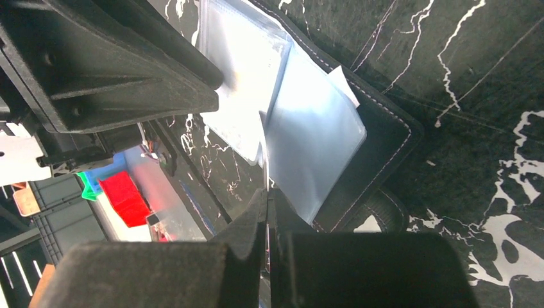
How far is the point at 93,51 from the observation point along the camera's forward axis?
12.5 cm

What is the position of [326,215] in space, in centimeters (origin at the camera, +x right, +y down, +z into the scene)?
(3.3, 3.6, 17.0)

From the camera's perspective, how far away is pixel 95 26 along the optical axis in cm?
11.2

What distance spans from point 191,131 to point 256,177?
11.9cm

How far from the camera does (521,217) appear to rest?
0.322ft

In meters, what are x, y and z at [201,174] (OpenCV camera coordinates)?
(-0.089, 0.023, 0.350)

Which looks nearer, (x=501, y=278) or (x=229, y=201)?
(x=501, y=278)

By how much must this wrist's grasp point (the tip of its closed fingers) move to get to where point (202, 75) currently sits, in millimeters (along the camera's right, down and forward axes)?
(-40, -68, 19)

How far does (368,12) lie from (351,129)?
0.047m

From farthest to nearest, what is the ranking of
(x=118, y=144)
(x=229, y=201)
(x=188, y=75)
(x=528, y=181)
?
(x=118, y=144)
(x=229, y=201)
(x=188, y=75)
(x=528, y=181)

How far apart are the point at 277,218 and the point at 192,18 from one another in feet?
0.611

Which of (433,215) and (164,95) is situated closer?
(433,215)

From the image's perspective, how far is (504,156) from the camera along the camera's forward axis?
0.310 ft

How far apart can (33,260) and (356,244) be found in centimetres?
307.7

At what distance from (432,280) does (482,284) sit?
124 millimetres

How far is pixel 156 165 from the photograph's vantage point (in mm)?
531

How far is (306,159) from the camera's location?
14.8 cm

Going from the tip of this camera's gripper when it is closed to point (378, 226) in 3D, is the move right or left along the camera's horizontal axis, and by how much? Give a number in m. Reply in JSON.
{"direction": "right", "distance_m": 0.061}

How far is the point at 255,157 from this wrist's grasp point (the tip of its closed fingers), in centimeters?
4.5

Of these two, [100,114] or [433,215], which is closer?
[433,215]

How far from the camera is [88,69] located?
0.132 metres

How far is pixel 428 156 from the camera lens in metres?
0.115

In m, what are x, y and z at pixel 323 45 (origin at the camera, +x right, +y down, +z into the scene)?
(0.024, -0.053, 0.133)

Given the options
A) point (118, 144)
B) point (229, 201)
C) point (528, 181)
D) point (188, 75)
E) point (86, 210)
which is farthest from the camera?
point (86, 210)

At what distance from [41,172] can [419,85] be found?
0.436m

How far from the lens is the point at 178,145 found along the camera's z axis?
379 millimetres

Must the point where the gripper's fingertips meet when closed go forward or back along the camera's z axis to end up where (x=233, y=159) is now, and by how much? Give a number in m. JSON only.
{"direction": "forward", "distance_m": 0.112}
